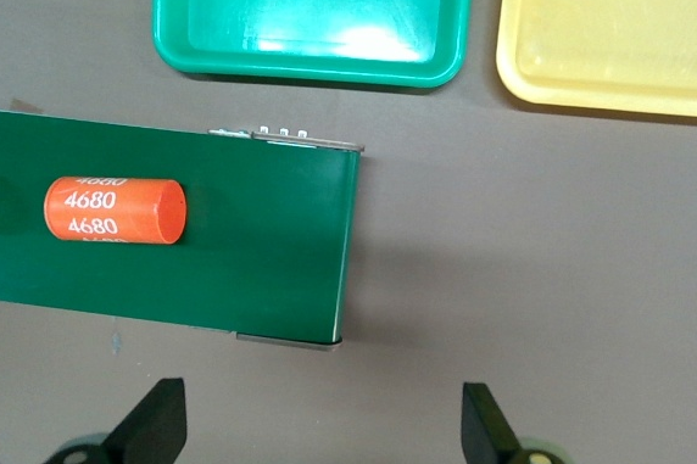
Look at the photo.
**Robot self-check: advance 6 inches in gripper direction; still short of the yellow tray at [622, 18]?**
Yes

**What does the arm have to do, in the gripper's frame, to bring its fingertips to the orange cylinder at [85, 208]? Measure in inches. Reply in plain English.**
To bring the fingertips to the orange cylinder at [85, 208], the gripper must move 6.8 inches left, 2.0 inches up and 6.4 inches forward.

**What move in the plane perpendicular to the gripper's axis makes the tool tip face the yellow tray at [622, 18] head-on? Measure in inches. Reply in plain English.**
Aligning the claw with the yellow tray at [622, 18] in the tool frame takes 9.0 inches right and 7.8 inches up.

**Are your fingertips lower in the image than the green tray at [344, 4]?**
Yes.

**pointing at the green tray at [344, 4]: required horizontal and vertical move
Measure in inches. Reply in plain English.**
The lateral and vertical move bringing the gripper in line with the green tray at [344, 4] is 0.0 inches right and 8.4 inches up.

